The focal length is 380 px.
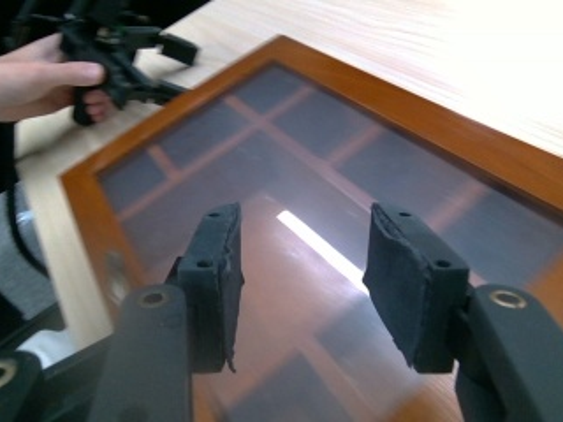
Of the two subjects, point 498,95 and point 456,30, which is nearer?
point 498,95

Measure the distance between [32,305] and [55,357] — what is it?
1169mm

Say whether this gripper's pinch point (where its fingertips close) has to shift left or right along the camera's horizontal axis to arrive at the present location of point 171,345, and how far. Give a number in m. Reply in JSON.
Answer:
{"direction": "left", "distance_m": 0.022}

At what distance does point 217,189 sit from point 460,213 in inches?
5.82

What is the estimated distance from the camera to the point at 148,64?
46.4cm

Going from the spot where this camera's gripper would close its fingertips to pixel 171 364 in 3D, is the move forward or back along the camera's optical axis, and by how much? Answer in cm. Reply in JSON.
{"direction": "back", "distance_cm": 5.9}

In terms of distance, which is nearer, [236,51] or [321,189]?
[321,189]

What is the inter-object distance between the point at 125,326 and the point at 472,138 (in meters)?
0.218

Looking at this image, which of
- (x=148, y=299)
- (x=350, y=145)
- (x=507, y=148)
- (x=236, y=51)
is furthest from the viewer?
(x=236, y=51)

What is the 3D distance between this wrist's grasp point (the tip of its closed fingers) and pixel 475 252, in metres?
0.118

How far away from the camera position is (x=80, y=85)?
34.7cm

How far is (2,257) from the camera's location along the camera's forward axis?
1.457 metres

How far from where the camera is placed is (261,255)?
222mm

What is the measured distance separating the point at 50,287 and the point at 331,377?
139.1cm

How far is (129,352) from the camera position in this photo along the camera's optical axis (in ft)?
0.183

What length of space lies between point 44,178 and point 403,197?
34.6cm

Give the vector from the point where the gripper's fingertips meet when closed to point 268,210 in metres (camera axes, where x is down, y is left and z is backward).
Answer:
(-0.007, 0.014, -0.127)

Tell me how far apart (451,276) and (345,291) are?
12.9 cm

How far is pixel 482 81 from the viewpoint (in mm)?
291

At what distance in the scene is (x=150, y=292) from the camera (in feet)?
0.230

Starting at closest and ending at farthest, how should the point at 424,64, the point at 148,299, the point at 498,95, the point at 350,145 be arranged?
the point at 148,299
the point at 350,145
the point at 498,95
the point at 424,64

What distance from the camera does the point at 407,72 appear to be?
32.3 centimetres

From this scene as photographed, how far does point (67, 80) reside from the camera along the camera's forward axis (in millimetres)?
340

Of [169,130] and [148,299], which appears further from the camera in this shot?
[169,130]

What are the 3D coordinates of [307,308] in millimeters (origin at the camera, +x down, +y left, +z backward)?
(50, -13, -197)

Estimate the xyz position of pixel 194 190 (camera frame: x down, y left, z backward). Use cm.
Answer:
(-1.4, 5.9, -25.7)

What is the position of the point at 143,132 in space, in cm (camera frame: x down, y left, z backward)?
(-6.2, 11.0, -30.2)
